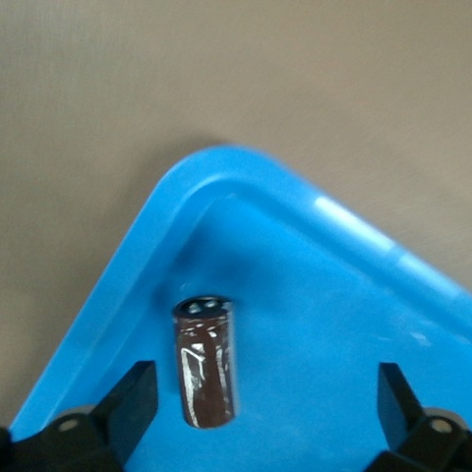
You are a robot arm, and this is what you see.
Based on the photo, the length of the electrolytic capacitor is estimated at 6.0 centimetres.
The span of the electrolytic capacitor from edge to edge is 2.4 centimetres.
